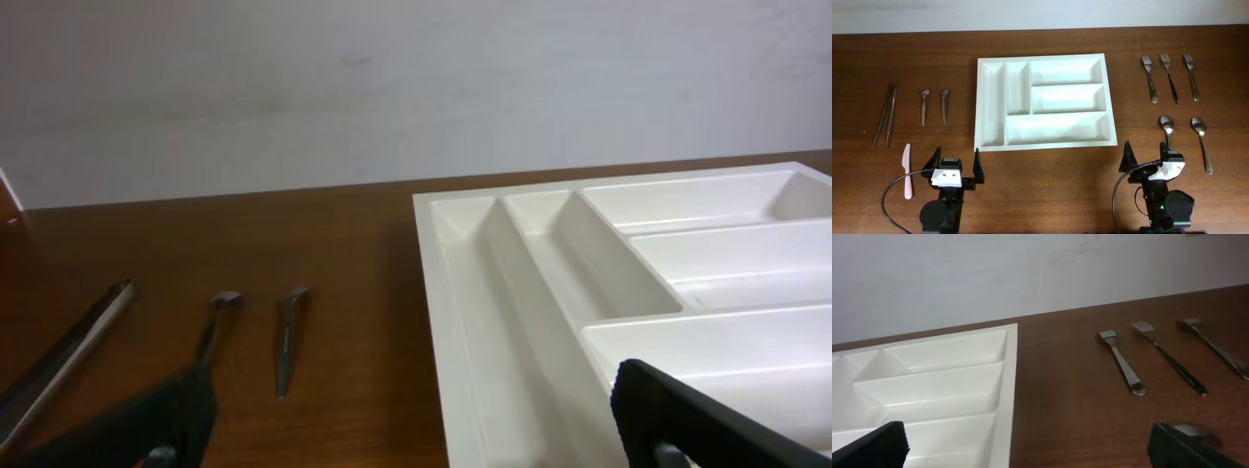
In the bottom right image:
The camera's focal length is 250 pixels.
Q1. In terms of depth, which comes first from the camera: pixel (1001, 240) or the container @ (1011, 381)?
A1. The container @ (1011, 381)

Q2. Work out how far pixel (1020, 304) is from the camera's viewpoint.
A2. 0.612 metres

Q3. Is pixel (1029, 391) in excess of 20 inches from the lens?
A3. No

